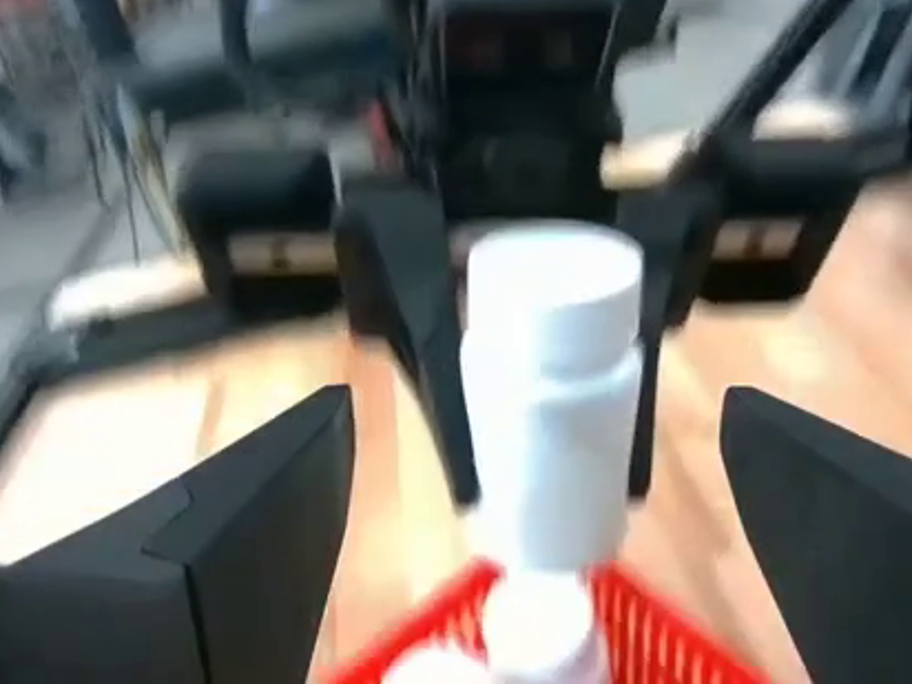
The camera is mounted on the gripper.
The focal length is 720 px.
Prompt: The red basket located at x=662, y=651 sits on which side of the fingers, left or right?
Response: right

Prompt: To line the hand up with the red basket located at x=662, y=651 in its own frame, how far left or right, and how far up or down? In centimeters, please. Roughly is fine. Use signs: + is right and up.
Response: (5, -14)

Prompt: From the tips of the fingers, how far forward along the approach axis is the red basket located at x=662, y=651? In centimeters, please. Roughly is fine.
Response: 9

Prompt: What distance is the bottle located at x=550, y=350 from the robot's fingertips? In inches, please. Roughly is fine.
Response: 1

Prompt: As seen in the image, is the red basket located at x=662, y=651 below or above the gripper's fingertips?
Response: below

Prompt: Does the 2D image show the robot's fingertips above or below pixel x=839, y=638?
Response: above

